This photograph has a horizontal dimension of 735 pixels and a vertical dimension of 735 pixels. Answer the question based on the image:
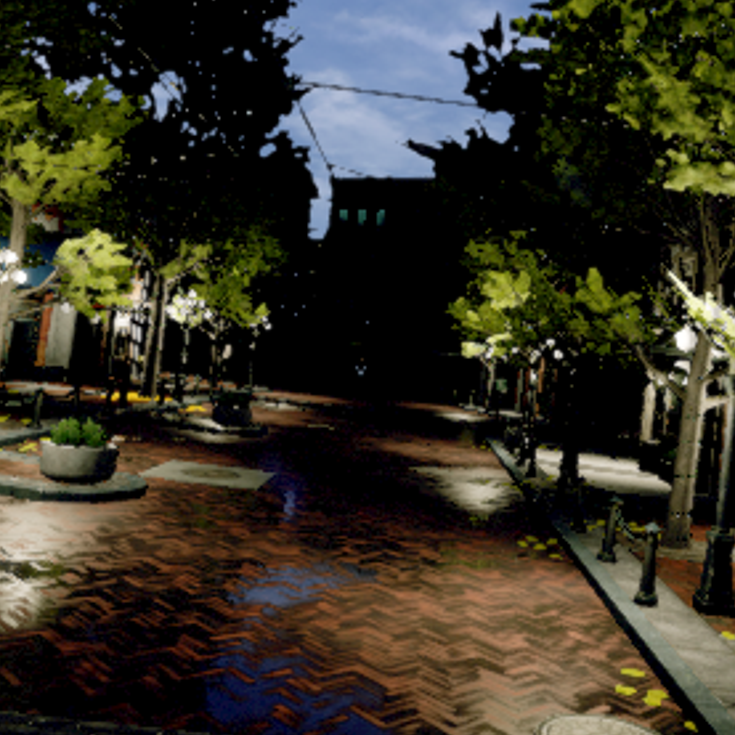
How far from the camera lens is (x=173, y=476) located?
15.1 meters

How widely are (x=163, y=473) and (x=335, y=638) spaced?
27.0 feet

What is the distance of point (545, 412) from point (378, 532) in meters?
32.6

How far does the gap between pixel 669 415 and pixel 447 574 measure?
48.6 feet

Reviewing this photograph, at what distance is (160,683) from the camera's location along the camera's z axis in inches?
254

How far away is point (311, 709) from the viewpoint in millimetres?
6221

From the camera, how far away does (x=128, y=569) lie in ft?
30.5

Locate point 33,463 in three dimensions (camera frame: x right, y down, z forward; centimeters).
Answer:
(-521, 145, 1421)

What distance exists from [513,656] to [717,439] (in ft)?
45.6

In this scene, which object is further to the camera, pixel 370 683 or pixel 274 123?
pixel 274 123

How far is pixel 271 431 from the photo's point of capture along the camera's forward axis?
24350 millimetres

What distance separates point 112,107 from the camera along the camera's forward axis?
17.9m

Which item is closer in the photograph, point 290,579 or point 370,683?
point 370,683

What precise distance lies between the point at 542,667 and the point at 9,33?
1187 cm

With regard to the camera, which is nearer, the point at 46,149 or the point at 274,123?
the point at 46,149

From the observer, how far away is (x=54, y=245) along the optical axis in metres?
19.8

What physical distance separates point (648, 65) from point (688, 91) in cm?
58

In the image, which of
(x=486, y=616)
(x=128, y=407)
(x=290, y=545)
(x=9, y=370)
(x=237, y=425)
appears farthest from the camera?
(x=9, y=370)

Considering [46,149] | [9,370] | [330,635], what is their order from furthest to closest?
[9,370]
[46,149]
[330,635]

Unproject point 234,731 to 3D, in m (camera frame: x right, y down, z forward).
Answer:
(-0.82, 2.33, 5.80)

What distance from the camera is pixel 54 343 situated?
104 feet

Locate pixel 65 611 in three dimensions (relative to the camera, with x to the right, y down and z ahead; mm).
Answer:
(-2557, 2071, 7803)

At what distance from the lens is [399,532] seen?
1253cm
